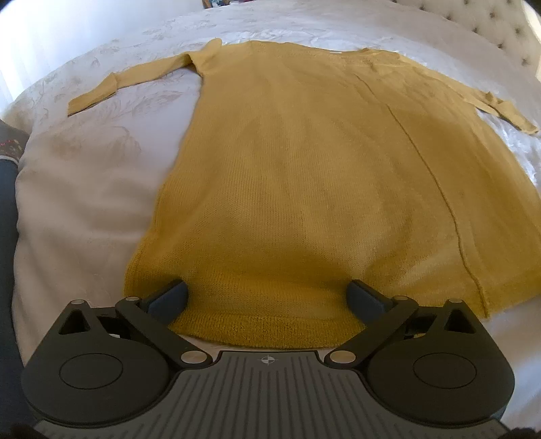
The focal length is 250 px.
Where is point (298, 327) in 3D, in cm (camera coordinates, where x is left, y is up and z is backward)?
(-1.4, -4.8, -11.9)

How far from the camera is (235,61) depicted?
0.313m

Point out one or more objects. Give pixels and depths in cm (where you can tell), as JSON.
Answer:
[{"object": "white bedspread", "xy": [84, 202], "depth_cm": 15.7}, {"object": "mustard-yellow knit sweater", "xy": [304, 176], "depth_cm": 16.7}, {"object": "tufted headboard", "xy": [490, 20]}]

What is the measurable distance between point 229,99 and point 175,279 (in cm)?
19.4

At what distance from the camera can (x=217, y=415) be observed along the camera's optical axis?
0.141ft

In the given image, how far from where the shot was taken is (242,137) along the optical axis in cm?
19.4

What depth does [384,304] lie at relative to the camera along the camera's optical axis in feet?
0.311

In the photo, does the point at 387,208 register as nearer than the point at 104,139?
Yes

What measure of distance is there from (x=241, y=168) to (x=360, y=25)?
756 mm

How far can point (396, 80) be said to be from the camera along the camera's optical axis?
11.06 inches

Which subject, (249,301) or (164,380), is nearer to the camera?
(164,380)

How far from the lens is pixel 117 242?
0.144 meters

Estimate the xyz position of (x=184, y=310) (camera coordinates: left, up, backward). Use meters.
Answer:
(0.044, -0.042, -0.122)

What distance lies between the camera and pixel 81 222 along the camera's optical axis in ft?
0.480

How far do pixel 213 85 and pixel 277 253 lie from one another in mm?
232

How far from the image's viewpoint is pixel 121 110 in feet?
0.796

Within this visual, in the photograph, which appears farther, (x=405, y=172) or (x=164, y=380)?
(x=405, y=172)

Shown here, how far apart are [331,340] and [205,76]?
0.328m
